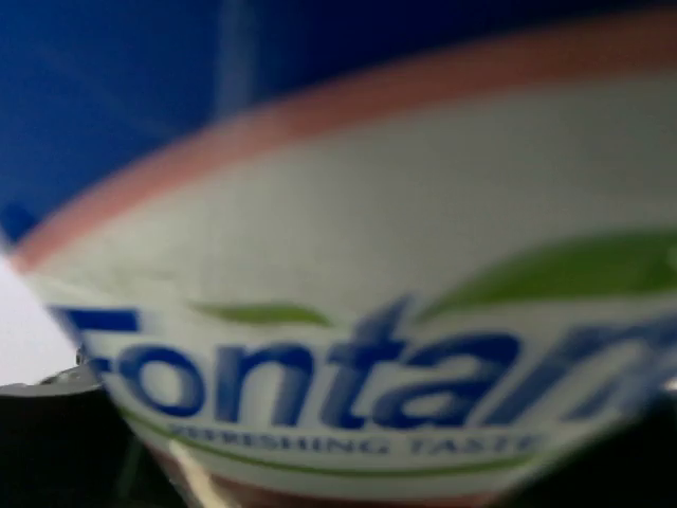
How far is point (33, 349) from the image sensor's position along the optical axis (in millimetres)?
331

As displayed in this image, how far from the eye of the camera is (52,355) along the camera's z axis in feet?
1.112

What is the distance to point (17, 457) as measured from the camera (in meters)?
0.049

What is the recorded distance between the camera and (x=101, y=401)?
62 mm

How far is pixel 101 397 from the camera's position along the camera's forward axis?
6.3 cm

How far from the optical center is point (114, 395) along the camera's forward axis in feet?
0.213
